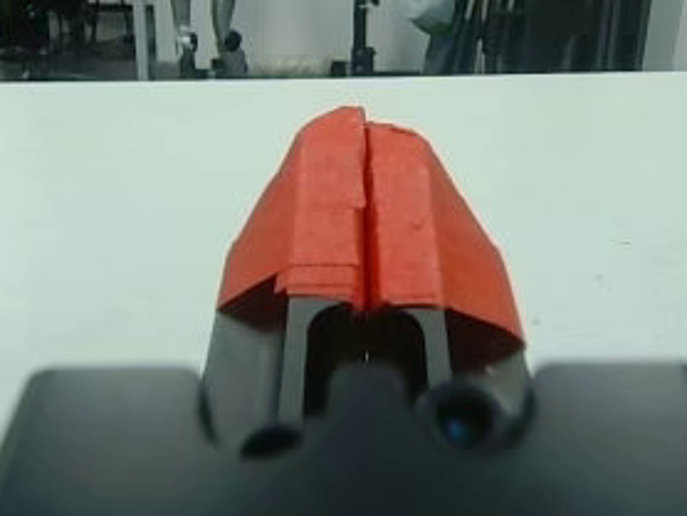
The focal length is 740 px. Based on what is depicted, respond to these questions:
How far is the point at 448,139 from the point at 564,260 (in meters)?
0.180

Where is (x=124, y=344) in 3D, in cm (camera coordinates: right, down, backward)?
(-7.5, 3.0, -26.1)

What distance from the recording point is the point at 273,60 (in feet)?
9.159

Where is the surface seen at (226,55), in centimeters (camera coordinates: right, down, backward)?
(-42.0, -72.6, -263.1)

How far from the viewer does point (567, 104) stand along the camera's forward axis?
559 millimetres

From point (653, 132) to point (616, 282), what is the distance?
0.783ft

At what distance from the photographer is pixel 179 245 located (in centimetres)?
33.5

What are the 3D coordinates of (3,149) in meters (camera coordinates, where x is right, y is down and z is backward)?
(-0.209, -0.067, -0.459)

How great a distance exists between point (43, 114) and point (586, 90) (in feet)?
1.400

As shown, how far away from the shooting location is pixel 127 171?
425 millimetres

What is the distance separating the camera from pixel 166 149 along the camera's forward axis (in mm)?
462

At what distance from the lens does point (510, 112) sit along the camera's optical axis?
1.773 ft

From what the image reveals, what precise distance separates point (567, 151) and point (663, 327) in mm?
207

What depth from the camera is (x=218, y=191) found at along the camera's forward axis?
39.4 cm

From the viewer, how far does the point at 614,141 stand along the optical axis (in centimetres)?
47.1

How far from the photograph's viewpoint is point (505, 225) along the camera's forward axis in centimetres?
34.8

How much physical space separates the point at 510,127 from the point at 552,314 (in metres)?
0.256
